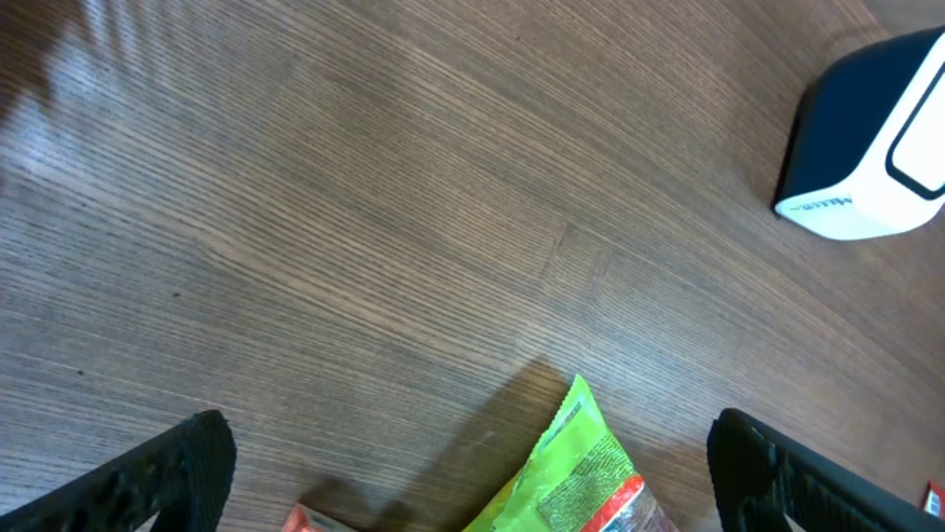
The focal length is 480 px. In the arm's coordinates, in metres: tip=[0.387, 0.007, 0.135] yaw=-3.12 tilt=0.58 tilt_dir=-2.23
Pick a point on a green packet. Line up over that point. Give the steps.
Green packet: at (579, 489)
Going straight down, the gripper lands at: (353, 330)
Error right in the image ≈ 0.116 m
Error up in the image ≈ -0.088 m
Image right, in the arm's axes = (cos(yaw), sin(yaw)) = (cos(-3.12), sin(-3.12)) = (-1.000, -0.022)
Image up, in the arm's axes = (-sin(yaw), cos(yaw)) = (0.022, -1.000)
Move = error right · image right + error up · image up = 0.116 · (-1.000, -0.022) + (-0.088) · (0.022, -1.000) = (-0.118, 0.085) m
Target = tip + move = (0.387, 0.007) + (-0.118, 0.085) = (0.269, 0.092) m
Distance to move = √((-0.118)² + 0.085²) = 0.145 m
Lined up before the move (within 0.02 m)? 0.145 ≥ 0.02, so no
